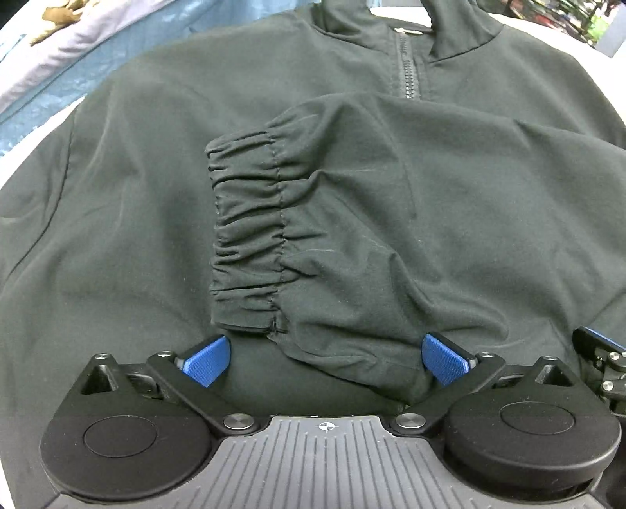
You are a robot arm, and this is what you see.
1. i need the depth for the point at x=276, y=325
117 mm
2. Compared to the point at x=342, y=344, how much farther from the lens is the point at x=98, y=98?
23 mm
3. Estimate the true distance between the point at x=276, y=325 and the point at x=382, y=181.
78 mm
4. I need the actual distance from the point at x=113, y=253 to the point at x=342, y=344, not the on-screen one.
127 mm
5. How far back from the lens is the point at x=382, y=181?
127 mm
